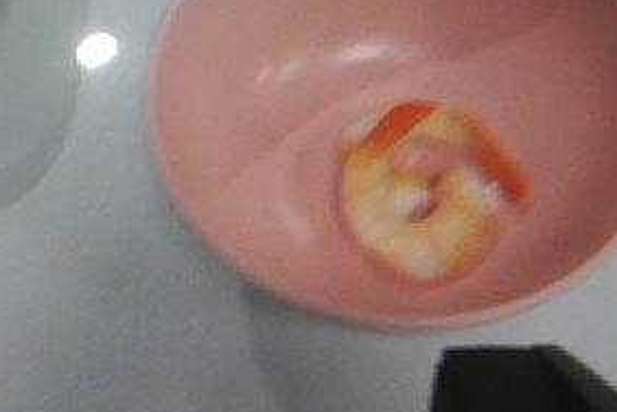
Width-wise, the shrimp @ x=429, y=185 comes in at 5.3cm.
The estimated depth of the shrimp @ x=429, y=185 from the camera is 31.4cm.
